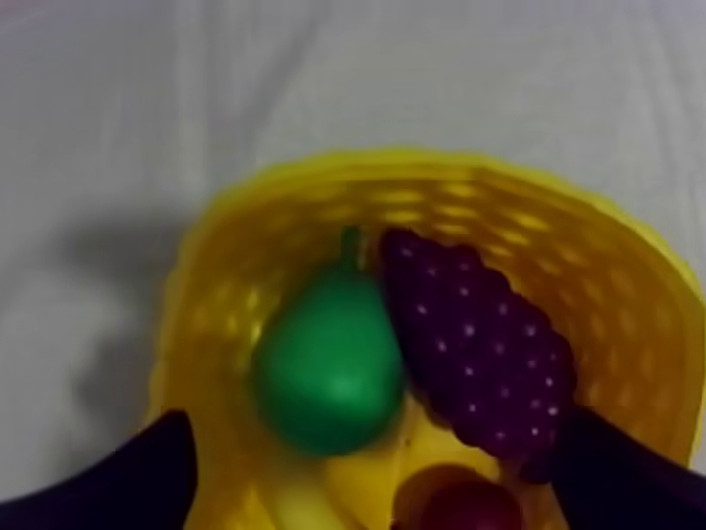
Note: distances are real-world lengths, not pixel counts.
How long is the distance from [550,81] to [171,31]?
0.23 metres

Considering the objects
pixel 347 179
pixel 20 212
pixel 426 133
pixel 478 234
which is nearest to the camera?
pixel 347 179

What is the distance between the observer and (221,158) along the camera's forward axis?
0.29 meters

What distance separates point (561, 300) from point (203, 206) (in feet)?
0.62

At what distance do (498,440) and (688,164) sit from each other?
190 mm

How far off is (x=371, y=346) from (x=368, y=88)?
0.15 metres

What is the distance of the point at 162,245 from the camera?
291 mm

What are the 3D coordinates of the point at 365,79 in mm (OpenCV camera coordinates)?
(7, -101, 286)

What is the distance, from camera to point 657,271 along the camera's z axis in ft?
0.56

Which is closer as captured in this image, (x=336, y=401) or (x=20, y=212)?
(x=336, y=401)

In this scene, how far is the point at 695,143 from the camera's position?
0.26 metres

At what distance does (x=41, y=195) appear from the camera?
305mm

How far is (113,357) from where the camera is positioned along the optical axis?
291 millimetres

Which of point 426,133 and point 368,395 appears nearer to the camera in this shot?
point 368,395

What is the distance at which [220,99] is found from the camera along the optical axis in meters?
0.29

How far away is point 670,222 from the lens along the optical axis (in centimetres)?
26.2

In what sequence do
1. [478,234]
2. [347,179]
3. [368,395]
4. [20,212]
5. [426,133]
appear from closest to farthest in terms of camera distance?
[347,179] < [368,395] < [478,234] < [426,133] < [20,212]

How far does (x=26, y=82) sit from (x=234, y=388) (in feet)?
0.88

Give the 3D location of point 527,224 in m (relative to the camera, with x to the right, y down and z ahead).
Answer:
(0.067, -0.016, 0.203)

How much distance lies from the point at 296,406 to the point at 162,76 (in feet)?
0.70

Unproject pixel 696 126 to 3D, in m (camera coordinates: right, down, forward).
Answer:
(0.199, -0.081, 0.263)

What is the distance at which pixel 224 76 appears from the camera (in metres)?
0.29
